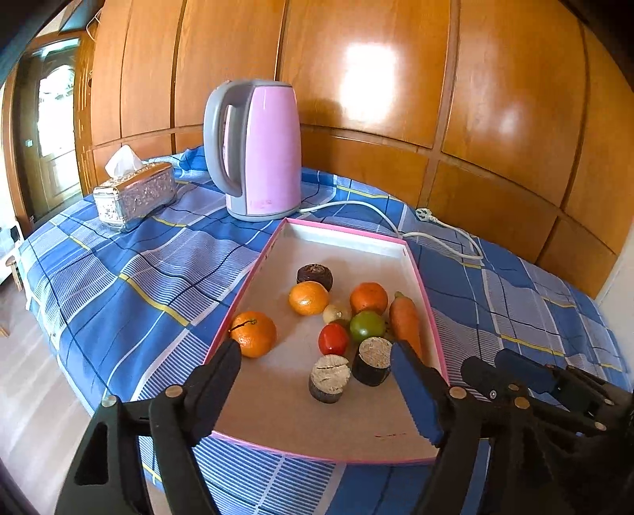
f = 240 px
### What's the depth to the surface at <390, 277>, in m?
Around 0.315m.

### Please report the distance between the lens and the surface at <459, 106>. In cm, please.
Around 35.5cm.

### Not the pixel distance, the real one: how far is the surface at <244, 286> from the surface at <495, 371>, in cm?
Around 21.9cm.

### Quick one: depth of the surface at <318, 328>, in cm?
Around 23.4cm.

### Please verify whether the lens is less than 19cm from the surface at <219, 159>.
Nope.

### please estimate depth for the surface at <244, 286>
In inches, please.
Around 9.0in.

